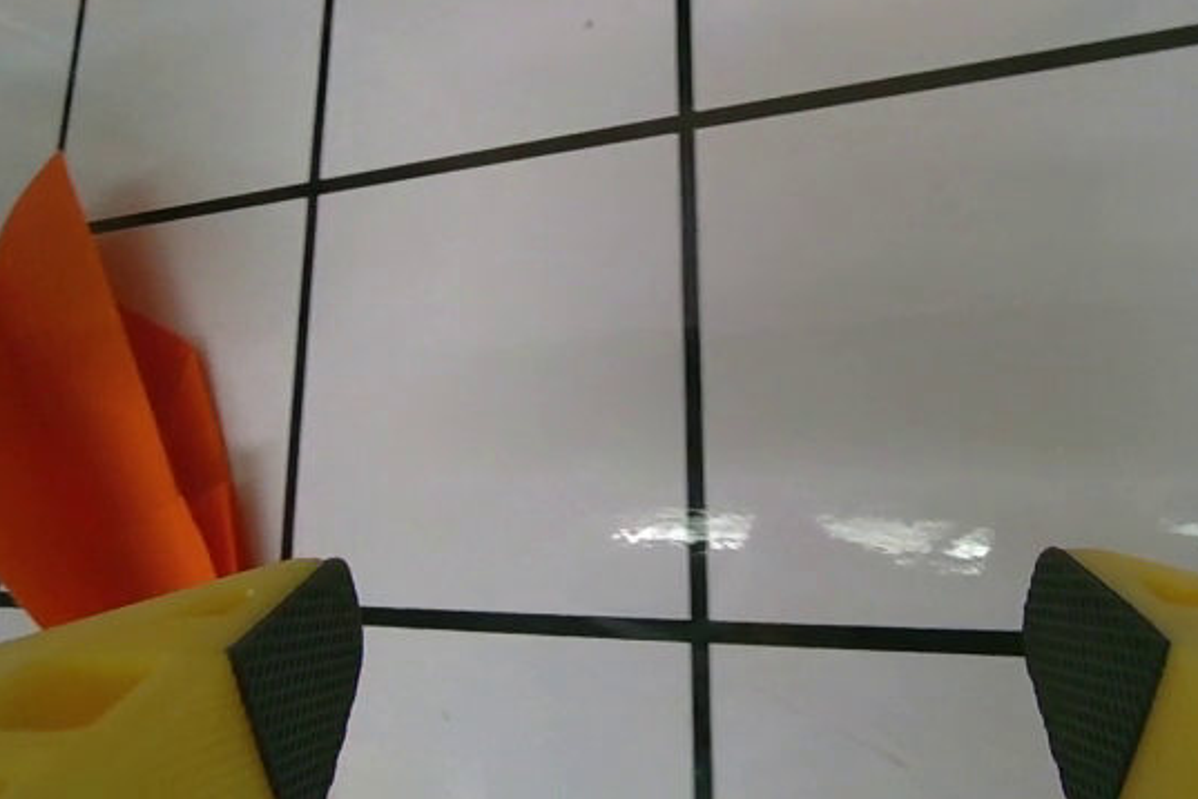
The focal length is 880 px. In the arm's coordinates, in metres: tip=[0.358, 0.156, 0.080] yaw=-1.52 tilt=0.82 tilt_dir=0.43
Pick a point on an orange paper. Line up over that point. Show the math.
Orange paper: pixel (97, 480)
Spot straight below the gripper: (837, 571)
Offset right in the picture ≈ -0.177 m
Offset up in the picture ≈ 0.021 m
Picture right, in the arm's axes = (cos(yaw), sin(yaw)) = (cos(-1.52), sin(-1.52)) = (0.051, -0.999)
Picture up, in the arm's axes = (-sin(yaw), cos(yaw)) = (0.999, 0.051)
Move = offset right × picture right + offset up × picture up = -0.177 × (0.051, -0.999) + 0.021 × (0.999, 0.051) = (0.012, 0.178) m
Target = tip + move = (0.358, 0.156) + (0.012, 0.178) = (0.370, 0.334) m
Length of the move = √(0.012² + 0.178²) = 0.178 m
Lined up before moving (within 0.02 m)? 0.178 ≥ 0.02, so no
